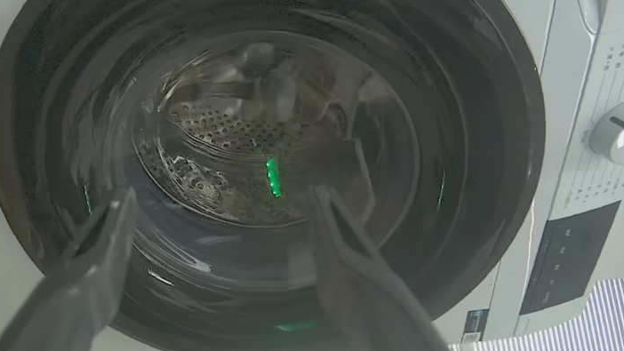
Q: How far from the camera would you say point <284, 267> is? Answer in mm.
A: About 520 mm
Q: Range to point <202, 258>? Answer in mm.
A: About 506 mm
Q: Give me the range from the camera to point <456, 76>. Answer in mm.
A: About 368 mm
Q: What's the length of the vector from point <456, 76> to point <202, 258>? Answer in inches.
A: About 13.0 in
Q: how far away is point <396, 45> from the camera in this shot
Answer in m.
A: About 0.352 m
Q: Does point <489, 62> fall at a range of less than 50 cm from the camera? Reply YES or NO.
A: YES
